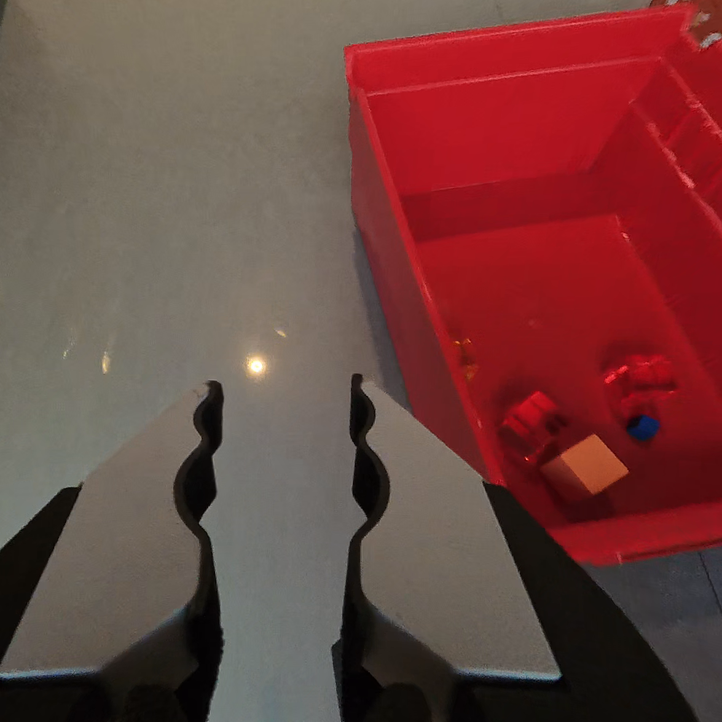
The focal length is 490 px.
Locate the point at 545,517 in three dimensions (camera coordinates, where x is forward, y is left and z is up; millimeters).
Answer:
(283, -99, -90)

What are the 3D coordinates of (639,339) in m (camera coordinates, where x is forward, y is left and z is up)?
(0.354, -0.173, 0.008)

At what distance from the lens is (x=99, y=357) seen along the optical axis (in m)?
0.305

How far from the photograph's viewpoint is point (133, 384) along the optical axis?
0.977 ft

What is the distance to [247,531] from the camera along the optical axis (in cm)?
25.9

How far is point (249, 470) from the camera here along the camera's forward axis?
27.8 cm

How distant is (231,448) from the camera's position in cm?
28.4

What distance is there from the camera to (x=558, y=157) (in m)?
0.420

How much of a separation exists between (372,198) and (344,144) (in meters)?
0.148

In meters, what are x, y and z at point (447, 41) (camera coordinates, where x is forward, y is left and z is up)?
(0.328, -0.044, 0.180)

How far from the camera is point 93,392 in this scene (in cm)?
29.2

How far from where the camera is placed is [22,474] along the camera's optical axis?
25.8 centimetres

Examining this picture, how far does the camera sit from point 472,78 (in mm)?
350
